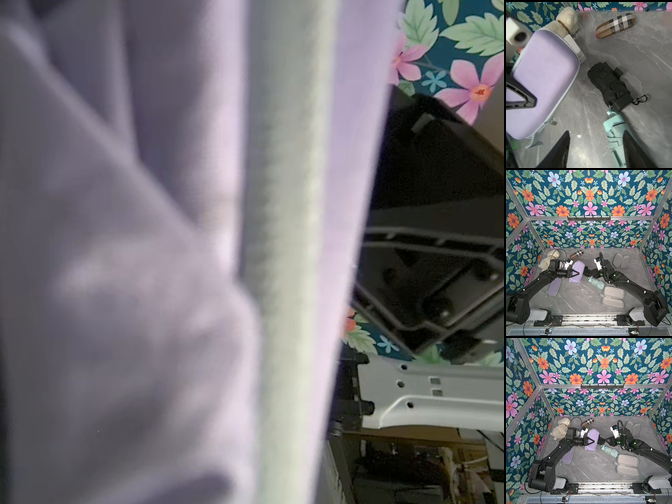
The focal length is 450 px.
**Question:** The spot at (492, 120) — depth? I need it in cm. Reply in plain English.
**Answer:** Maybe 20.9 cm.

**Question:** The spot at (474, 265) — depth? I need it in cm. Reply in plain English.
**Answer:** Maybe 17.3 cm.

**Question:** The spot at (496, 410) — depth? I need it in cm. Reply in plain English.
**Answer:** Maybe 48.1 cm.

